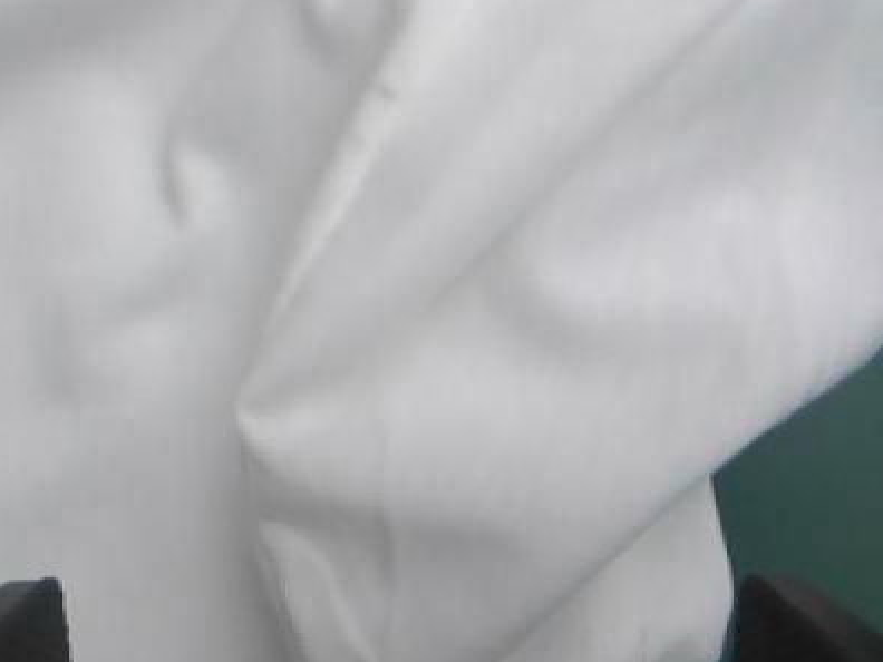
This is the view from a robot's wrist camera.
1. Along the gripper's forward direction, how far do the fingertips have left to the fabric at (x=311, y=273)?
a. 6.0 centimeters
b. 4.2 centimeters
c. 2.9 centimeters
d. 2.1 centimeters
a. 6.0 centimeters
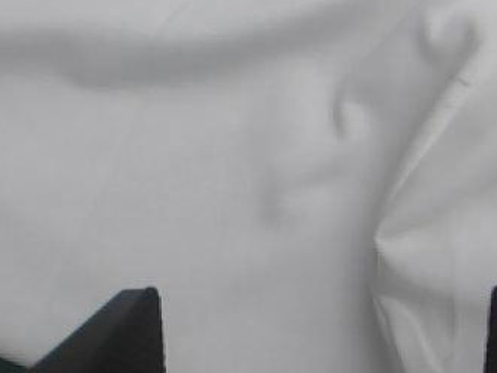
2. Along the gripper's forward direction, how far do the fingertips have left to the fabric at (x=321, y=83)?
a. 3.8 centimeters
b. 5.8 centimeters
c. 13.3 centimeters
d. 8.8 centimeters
c. 13.3 centimeters
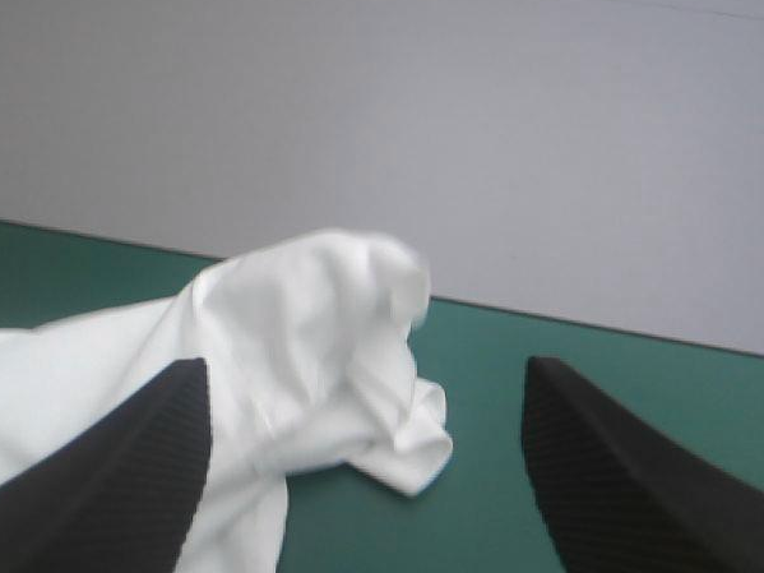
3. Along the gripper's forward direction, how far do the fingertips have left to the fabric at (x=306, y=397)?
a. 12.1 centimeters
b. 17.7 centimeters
a. 12.1 centimeters
